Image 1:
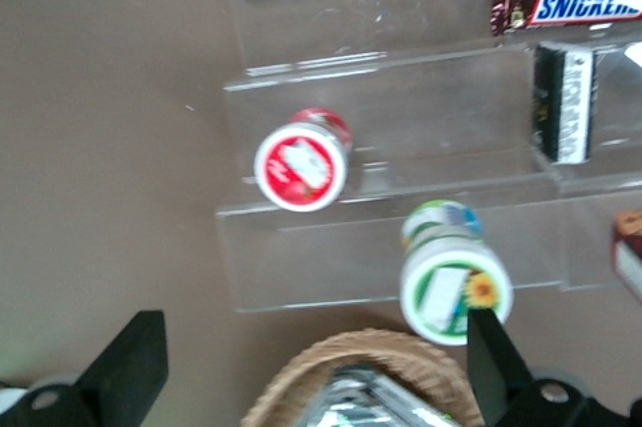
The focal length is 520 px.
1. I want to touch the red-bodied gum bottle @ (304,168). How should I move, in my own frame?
left 0.8 in, up 0.5 in, forward 6.5 in
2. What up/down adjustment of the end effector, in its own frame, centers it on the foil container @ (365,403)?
down 8.7 in
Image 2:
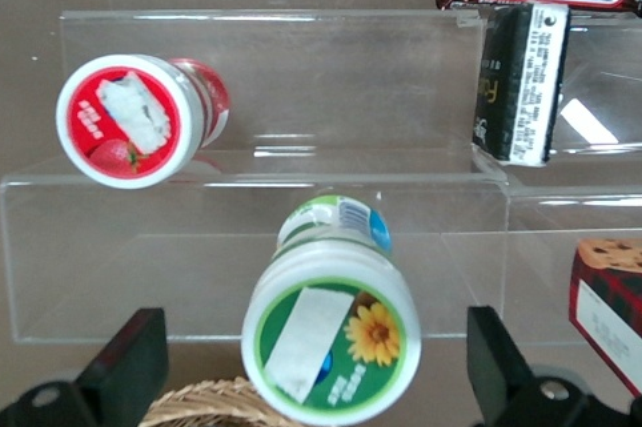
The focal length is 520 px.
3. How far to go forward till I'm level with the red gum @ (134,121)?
approximately 2.2 in
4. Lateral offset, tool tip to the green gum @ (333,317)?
right 0.2 in
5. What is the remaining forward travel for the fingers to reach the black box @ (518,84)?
approximately 3.5 in
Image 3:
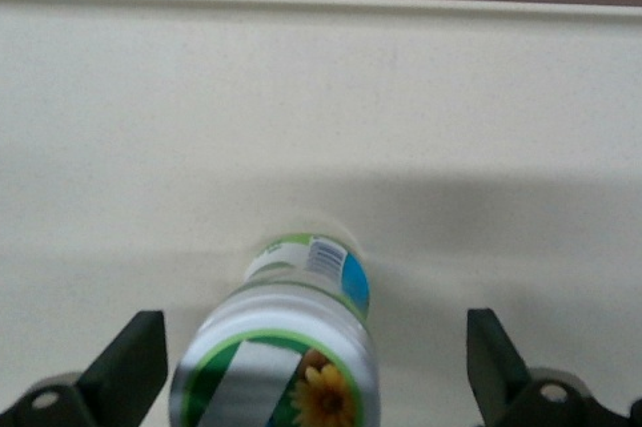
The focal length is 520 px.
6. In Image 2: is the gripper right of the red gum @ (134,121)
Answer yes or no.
yes
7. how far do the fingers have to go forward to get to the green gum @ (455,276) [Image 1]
approximately 4.1 in
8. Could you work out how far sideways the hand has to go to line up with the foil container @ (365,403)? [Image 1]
right 0.8 in
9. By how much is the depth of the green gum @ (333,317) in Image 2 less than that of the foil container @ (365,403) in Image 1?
11.9 in
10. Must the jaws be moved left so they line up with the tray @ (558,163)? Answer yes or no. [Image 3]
no
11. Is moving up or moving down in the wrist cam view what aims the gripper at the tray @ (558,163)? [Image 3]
up
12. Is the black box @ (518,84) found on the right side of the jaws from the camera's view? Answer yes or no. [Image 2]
yes
